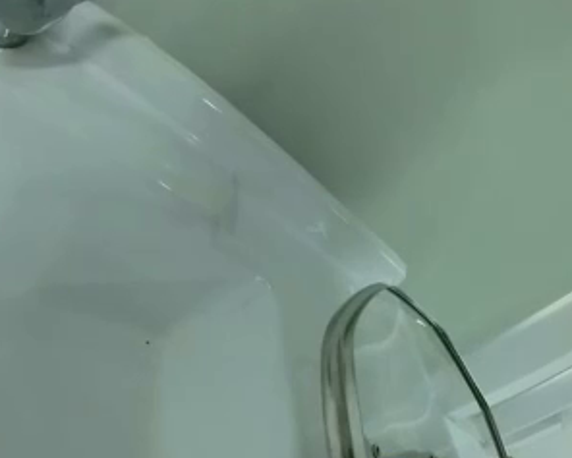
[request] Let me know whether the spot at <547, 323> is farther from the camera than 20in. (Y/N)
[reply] Y
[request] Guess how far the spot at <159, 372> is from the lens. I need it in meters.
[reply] About 0.226m from the camera.
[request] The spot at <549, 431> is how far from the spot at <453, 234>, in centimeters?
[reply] 281.0cm or so.
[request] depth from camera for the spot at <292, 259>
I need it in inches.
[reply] Roughly 12.4in from the viewpoint.
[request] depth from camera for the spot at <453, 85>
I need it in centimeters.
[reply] Depth: 41.7cm.
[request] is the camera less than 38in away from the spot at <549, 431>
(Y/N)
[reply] N
